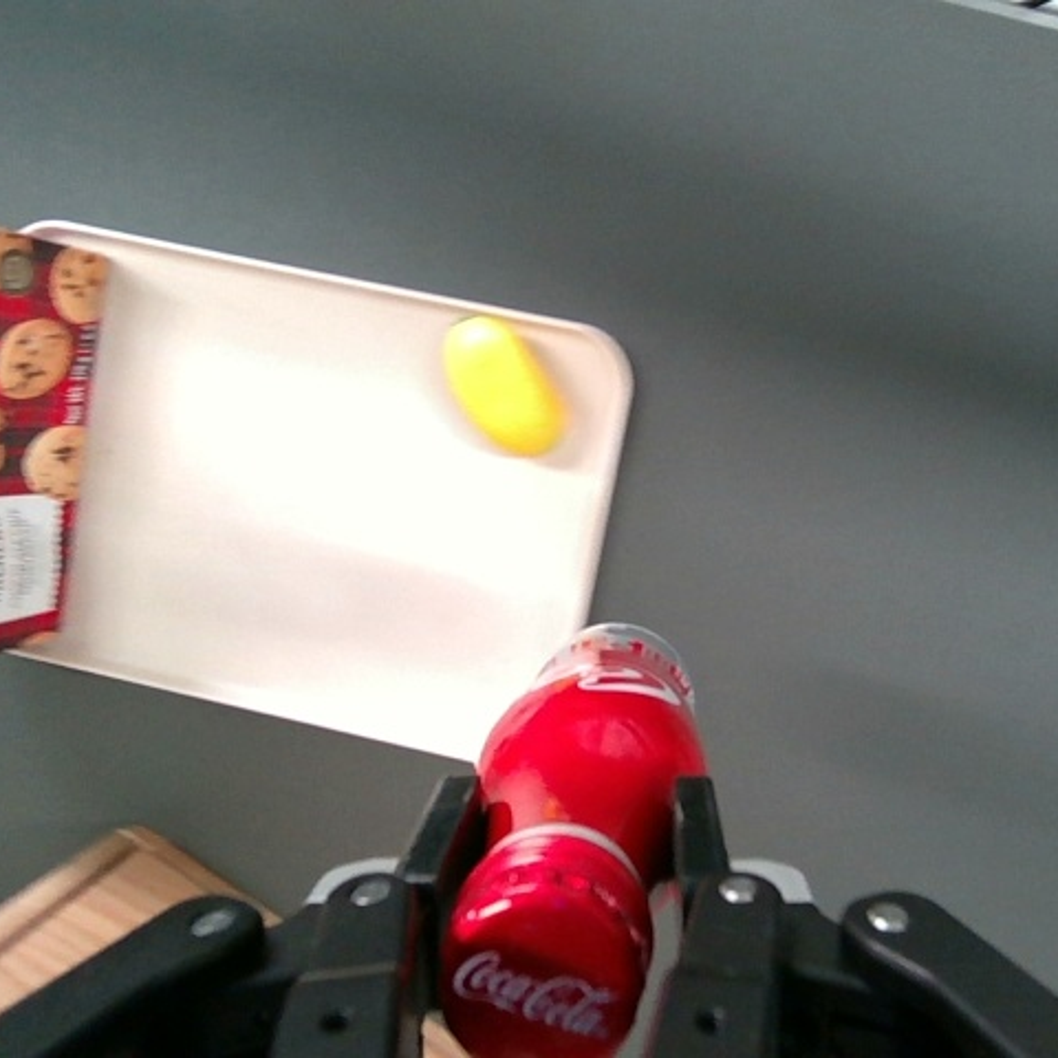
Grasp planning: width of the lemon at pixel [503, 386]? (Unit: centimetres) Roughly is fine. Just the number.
5
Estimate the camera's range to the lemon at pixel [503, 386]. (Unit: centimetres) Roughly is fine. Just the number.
45
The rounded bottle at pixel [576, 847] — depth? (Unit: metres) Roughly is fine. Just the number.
0.12
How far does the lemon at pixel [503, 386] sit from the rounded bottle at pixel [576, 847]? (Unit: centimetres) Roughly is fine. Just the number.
35
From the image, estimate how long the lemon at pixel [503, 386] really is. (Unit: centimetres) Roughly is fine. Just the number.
8
